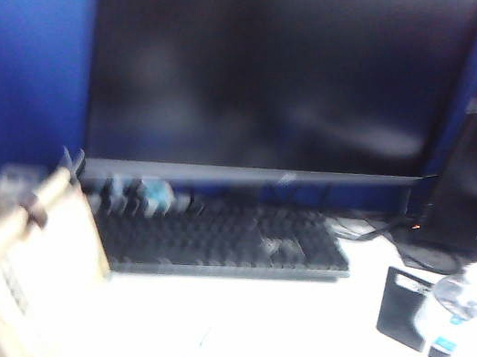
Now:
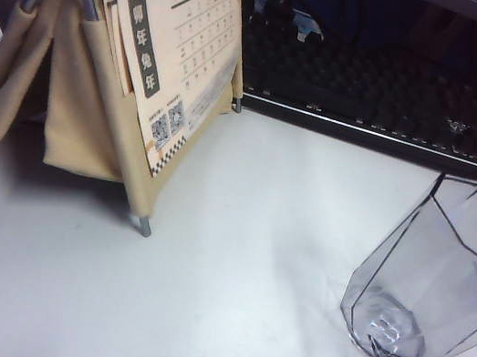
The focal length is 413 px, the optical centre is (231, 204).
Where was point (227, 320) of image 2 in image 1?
out of view
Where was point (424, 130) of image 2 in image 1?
[246, 257]
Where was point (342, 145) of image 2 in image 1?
[192, 281]
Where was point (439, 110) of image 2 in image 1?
[257, 237]
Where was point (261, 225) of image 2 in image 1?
out of view
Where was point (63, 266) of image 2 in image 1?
out of view
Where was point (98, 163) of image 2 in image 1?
out of view
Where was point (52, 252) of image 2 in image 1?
out of view
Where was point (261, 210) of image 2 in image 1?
out of view
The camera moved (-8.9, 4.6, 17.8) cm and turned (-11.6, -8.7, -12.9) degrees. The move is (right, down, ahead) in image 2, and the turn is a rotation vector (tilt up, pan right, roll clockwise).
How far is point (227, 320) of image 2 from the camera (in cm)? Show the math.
Match in image 1: out of view, so can't triangulate
Depth by eye ≈ 23.8 cm
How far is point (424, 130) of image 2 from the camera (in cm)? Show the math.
Match in image 1: (246, 257)
Lens distortion: small
With the camera's turn undone = (246, 257) rotated by (11.6, 8.7, 12.9) degrees = (306, 183)
Parallax in x = 306 − 424 = -118 px
Pixels from centre = 306 − 231 = 75 px
Depth = (focal length × move right − pixels from centre × move ahead) / parallax = (413 × (-8.9) − 75 × 17.8) / (-118) = (-3675.7 − 1335) / (-118) = -5010.7 / (-118) = 42.5 cm
